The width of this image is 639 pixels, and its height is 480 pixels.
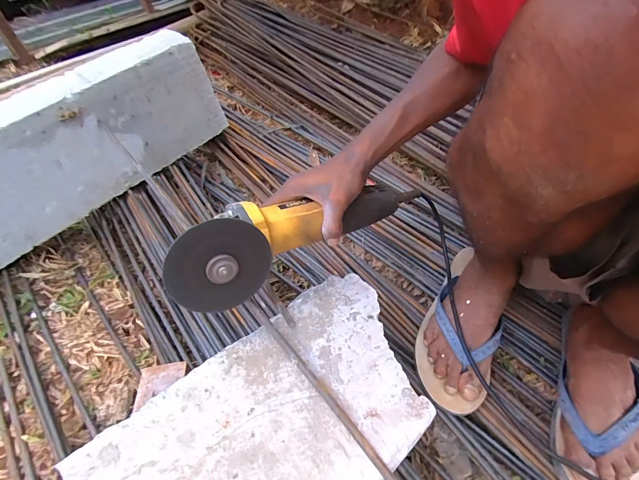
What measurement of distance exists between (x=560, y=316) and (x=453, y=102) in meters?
0.377

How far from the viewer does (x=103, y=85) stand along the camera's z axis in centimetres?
60.8

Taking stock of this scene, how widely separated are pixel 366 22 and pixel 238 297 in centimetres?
138.7

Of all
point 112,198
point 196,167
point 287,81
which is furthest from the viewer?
point 287,81

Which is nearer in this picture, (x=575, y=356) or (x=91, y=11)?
(x=575, y=356)

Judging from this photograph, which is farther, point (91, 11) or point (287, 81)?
point (91, 11)

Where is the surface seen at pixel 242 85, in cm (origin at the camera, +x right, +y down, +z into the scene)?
(-25.7, -52.6, 118.5)

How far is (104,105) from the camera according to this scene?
621 millimetres

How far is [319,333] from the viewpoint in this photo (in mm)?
387

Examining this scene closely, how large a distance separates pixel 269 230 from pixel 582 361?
1.366 feet

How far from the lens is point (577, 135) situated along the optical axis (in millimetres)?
134

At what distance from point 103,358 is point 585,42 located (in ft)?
2.174

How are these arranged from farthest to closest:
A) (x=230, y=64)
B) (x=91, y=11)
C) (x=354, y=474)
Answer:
(x=91, y=11) > (x=230, y=64) > (x=354, y=474)

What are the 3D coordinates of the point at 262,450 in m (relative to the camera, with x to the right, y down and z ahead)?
(-0.049, 0.186, 0.307)

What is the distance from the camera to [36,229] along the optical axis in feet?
2.082

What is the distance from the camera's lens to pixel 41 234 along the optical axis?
0.644 m

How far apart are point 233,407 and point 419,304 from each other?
0.348 meters

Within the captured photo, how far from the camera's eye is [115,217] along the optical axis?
0.742 m

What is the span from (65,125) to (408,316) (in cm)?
64.9

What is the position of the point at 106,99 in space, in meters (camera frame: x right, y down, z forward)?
(-0.364, -0.242, 0.618)

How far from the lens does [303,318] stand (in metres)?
0.400

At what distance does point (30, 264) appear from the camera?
66.5 centimetres
